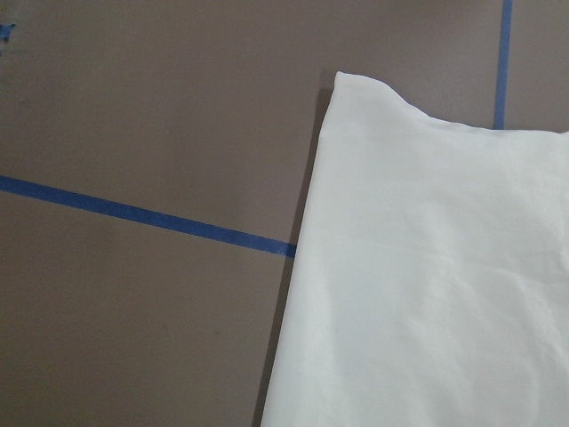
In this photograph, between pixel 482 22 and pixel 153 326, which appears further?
pixel 482 22

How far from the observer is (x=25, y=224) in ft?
0.898

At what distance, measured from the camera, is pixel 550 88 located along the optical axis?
1.245 feet

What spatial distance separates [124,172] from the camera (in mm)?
293

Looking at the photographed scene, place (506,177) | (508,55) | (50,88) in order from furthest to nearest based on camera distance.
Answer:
(508,55)
(506,177)
(50,88)

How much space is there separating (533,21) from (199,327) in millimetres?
410

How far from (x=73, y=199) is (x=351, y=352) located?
22.0cm

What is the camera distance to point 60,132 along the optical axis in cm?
29.0

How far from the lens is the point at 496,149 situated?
1.154ft

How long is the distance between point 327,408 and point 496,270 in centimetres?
17.1

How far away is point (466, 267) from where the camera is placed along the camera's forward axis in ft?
1.061

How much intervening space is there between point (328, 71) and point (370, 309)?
0.192 meters

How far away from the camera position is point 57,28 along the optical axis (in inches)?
12.02

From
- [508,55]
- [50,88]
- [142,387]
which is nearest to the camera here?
[142,387]

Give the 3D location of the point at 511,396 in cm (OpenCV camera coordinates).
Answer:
(16.9, 13.4, 30.7)

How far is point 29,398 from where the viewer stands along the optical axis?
0.254 m

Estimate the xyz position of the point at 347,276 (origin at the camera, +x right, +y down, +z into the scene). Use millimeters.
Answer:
(46, 44, 303)

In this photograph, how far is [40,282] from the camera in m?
0.268

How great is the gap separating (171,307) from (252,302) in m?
0.055

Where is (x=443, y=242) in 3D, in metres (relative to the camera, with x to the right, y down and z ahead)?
(0.124, 0.021, 0.324)

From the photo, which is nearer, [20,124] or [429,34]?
[20,124]

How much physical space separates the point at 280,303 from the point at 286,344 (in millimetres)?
28
